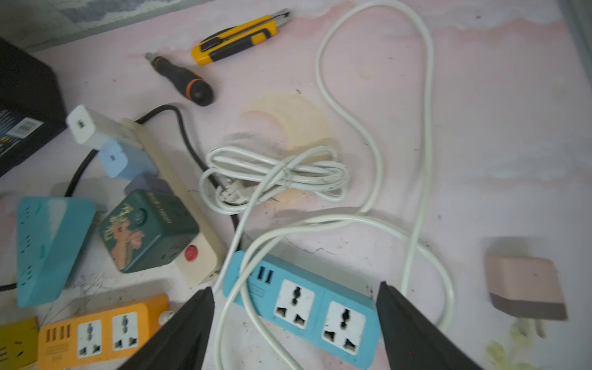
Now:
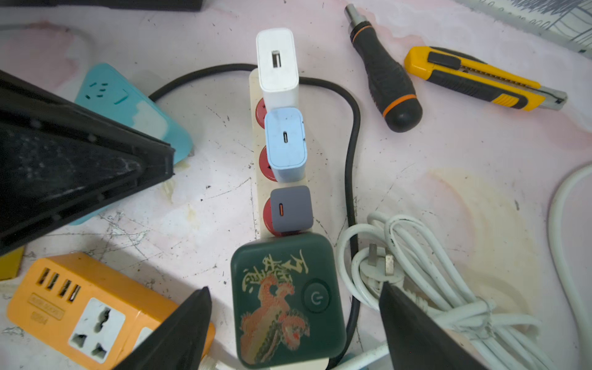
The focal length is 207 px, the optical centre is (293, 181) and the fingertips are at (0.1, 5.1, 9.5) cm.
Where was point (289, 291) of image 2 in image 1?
[127, 224]
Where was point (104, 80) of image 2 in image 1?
[26, 206]
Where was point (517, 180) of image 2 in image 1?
[292, 77]
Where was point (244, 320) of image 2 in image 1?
[112, 252]
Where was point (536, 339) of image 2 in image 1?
[333, 157]
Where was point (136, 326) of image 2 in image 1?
[108, 320]
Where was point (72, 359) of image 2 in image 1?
[84, 364]
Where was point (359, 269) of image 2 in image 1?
[220, 196]
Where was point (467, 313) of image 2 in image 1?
[271, 173]
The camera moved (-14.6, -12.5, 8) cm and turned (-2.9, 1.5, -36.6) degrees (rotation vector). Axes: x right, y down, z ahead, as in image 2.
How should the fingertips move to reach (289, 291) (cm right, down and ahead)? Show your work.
Match in image 1: (127, 224)
Lens distortion: small
Corrected for the turn = (127, 224) rotated by (2.9, -1.5, 36.6) degrees = (128, 103)
Shift in y = 103 - 291 = -188 px
Pixels from centre = 103 - 181 = -78 px
Depth = (focal length * move down - pixels from centre * move ahead) / shift = (207 * (-12.5) - (-78) * 8) / (-188) = (-2587.5 - (-624)) / (-188) = -1963.5 / (-188) = 10.4 cm
Right of the camera ≈ -0.2 cm
Down from the camera ≈ 5.2 cm
From the fingertips = (right, down, depth) - fingertips = (-0.2, 5.2, 10.4) - (0.1, 5.1, 9.5) = (-0.3, 0.1, 0.9) cm
Is that point where the fingertips would close? maybe
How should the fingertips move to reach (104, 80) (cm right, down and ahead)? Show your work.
Match in image 1: (26, 206)
Lens distortion: small, but non-square pixels can throw off triangulation
Depth ≈ 20.4 cm
Right of the camera ≈ -18.6 cm
Down from the camera ≈ -9.3 cm
From the fingertips = (right, down, depth) - fingertips = (-18.6, -9.3, 20.4) - (0.1, 5.1, 9.5) = (-18.7, -14.4, 10.9) cm
Is that point where the fingertips would close? no
